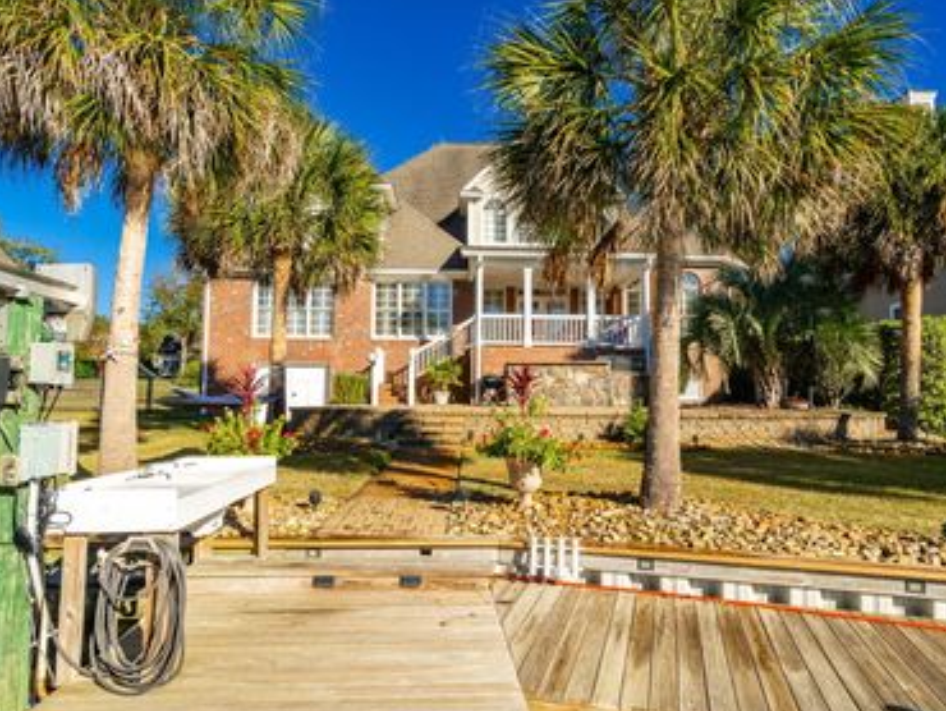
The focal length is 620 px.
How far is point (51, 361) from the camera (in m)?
3.28
